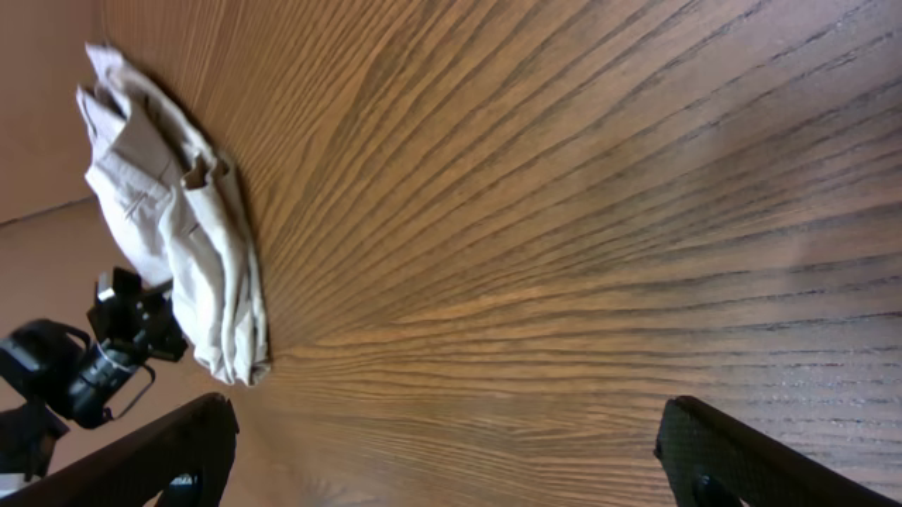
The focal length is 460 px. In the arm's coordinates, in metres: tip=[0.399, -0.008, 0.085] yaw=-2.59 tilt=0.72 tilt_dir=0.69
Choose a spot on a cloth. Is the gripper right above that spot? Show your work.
Cloth: at (161, 178)
Spot straight below the gripper: (627, 250)
Gap right in the image ≈ -0.387 m
Gap up in the image ≈ -0.062 m (measured in the arm's xy plane; from this camera angle, the point appears above the landing spot)
Image right, in the arm's axes = (cos(yaw), sin(yaw)) = (cos(-2.59), sin(-2.59)) = (-0.852, -0.524)
Image up, in the arm's axes = (-sin(yaw), cos(yaw)) = (0.524, -0.852)
Move = gap right · image right + gap up · image up = -0.387 · (-0.852, -0.524) + (-0.062) · (0.524, -0.852) = (0.297, 0.256) m
Target = tip + move = (0.399, -0.008) + (0.297, 0.256) = (0.696, 0.248) m
Distance to move = √(0.297² + 0.256²) = 0.392 m
Lined up (within 0.02 m)? 0.392 ≥ 0.02, so no
